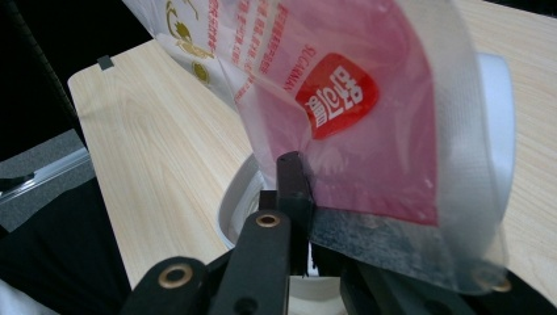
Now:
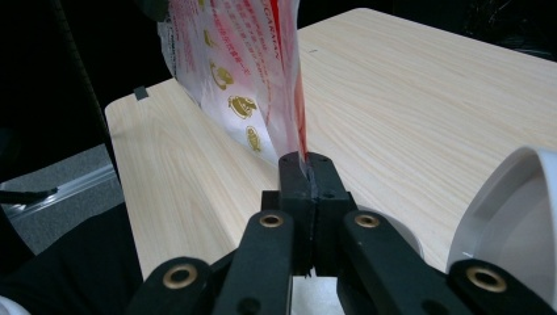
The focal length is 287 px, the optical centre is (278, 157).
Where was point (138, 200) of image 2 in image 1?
[108, 169]
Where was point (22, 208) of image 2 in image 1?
[1, 194]
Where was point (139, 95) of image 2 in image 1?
[104, 65]
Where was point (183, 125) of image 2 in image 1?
[151, 92]
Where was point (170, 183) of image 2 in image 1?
[140, 150]
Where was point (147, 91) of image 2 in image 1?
[112, 60]
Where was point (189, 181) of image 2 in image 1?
[160, 147]
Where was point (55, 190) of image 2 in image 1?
[32, 175]
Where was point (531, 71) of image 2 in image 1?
[500, 20]
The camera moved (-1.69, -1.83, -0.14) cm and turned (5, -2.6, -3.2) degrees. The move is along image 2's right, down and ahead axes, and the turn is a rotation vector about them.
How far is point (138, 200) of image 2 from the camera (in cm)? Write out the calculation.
Match in image 1: (108, 169)
Lens distortion: small
Corrected for the turn = (108, 169) rotated by (-5, 2.6, 3.2) degrees = (123, 185)
Parallax in x = 123 - 138 = -15 px
Pixels from centre = 123 - 278 = -155 px
Depth = (focal length · move right - pixels from centre · move ahead) / parallax = (287 · (-1.69) - (-155) · (-0.14)) / (-15) = (-485.03 - 21.7) / (-15) = -506.73 / (-15) = 33.8 cm
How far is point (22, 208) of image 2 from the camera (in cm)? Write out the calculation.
Match in image 1: (1, 194)
Lens distortion: small
Corrected for the turn = (1, 194) rotated by (-5, 2.6, 3.2) degrees = (20, 203)
Parallax in y = 203 - 208 = -5 px, too small to triangulate
Depth by eye ≈ 117.9 cm
